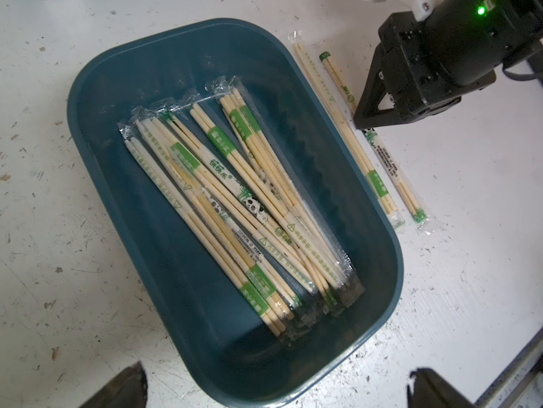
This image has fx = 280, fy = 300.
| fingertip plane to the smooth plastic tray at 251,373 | 0.073m. |
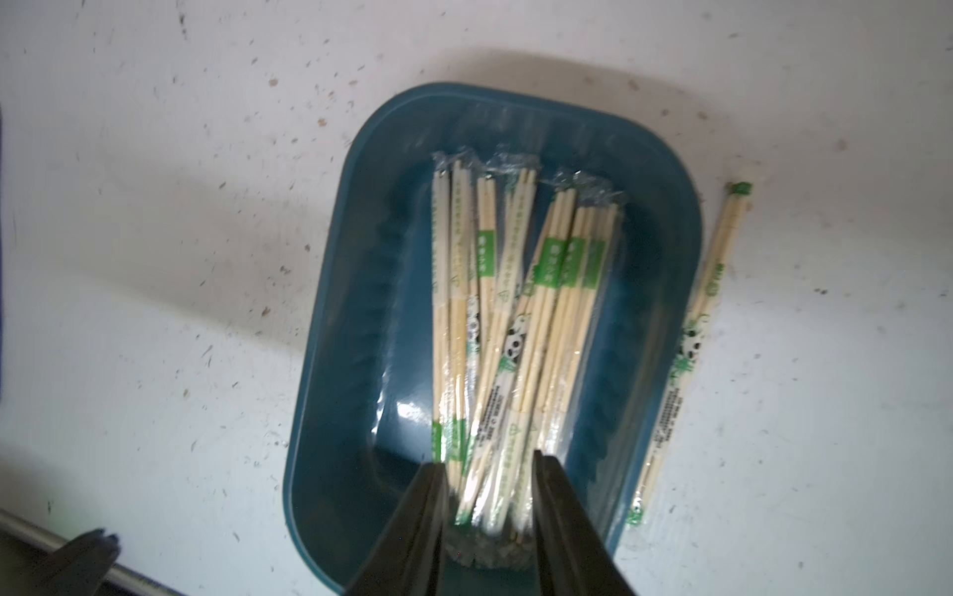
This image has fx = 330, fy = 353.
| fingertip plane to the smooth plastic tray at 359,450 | 0.095m. |
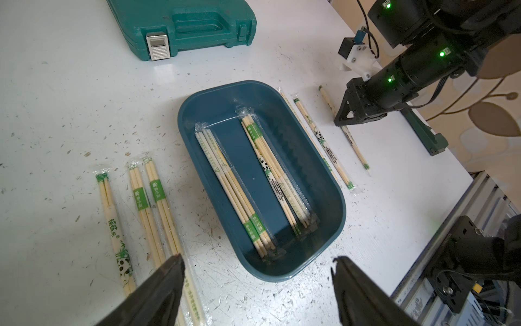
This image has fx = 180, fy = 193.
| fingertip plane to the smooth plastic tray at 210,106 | 0.217m. |
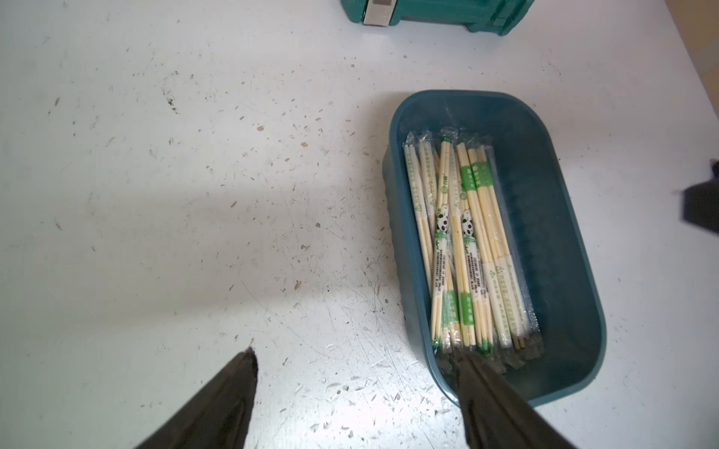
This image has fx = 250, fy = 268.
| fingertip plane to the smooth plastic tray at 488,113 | 0.218m. |
